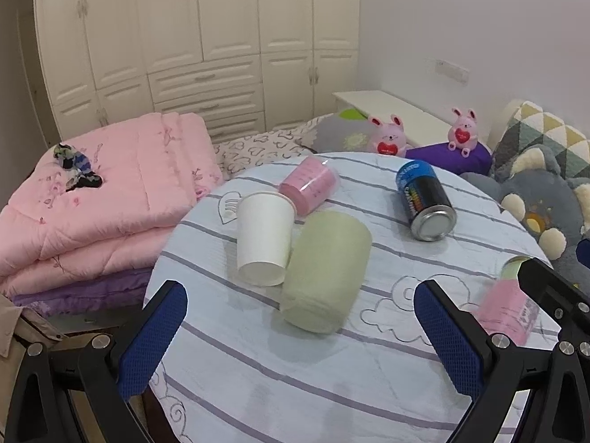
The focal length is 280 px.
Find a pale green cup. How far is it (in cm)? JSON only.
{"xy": [327, 271], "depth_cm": 23.1}
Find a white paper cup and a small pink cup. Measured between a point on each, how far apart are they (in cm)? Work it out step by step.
White paper cup: pixel (263, 238), depth ≈ 27.3 cm
Small pink cup: pixel (309, 184), depth ≈ 36.0 cm
Gap in the image plane ≈ 7.7 cm
Depth gap = 36.0 − 27.3 = 8.7 cm
Total distance = √(gap in the image plane² + depth gap²) = √(7.7² + 8.7²) = 11.6 cm
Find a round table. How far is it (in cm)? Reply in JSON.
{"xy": [305, 378], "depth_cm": 20.5}
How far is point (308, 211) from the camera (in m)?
0.369
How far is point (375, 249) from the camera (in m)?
0.328
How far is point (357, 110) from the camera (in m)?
1.476
